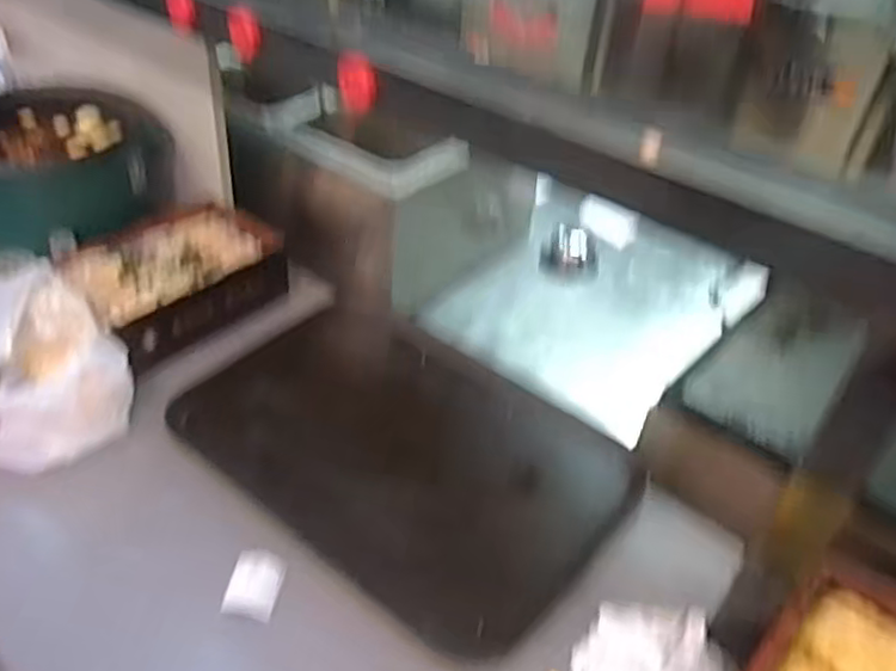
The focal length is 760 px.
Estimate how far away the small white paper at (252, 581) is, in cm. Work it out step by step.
Edge pixels: (265, 550), (243, 616)
Physical size: about 7.0 cm
Size in pixels = sqrt((265 - 243)^2 + (616 - 550)^2) = 70 px
Distance from the camera = focal length * physical size / size in pixels = 760 * 7.0 / 70 = 76.0 cm
